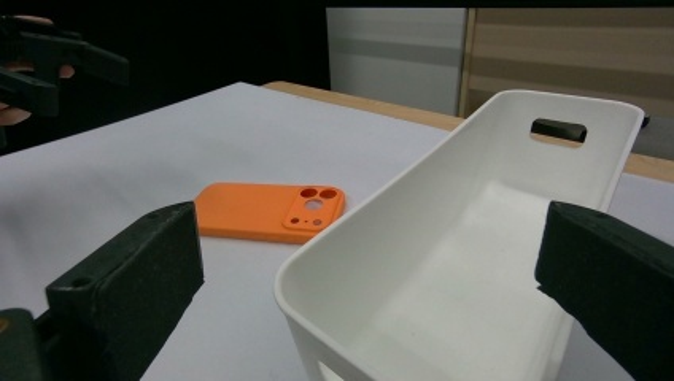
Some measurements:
How far does the camera sit from the case seen at (272, 211)? (in mm) Answer in a sentence.

The camera is 317 millimetres from the case seen at (272, 211).

What's farther from the viewpoint: the spot at pixel (512, 243) or the spot at pixel (355, 27)? Answer in a sentence.

The spot at pixel (355, 27) is the more distant one.

Please report how much more distance separates the camera from the spot at pixel (242, 78) than from the spot at pixel (237, 164). (in mm) Tell me briefly.

968 millimetres farther.

What's the distance from my viewpoint to the spot at pixel (221, 118)? (in mm) Answer in a sentence.

It's roughly 572 millimetres from the lens.

Work out which of the spot at pixel (27, 202) and the spot at pixel (598, 284) is closer to the camera. Answer in a sentence.

That would be the spot at pixel (598, 284).

